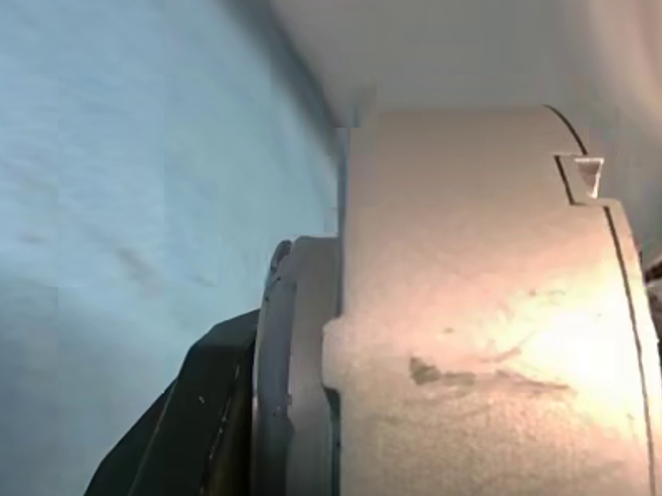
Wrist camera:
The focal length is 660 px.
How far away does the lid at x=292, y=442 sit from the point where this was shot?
2.7 inches

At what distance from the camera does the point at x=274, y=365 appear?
2.8 inches

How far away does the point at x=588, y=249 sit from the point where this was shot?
2.6 inches

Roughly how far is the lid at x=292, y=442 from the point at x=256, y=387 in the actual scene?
0.3 inches

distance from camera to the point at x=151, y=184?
10.9 inches

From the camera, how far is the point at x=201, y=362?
3.0 inches

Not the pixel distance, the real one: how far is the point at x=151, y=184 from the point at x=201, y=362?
8.4 inches

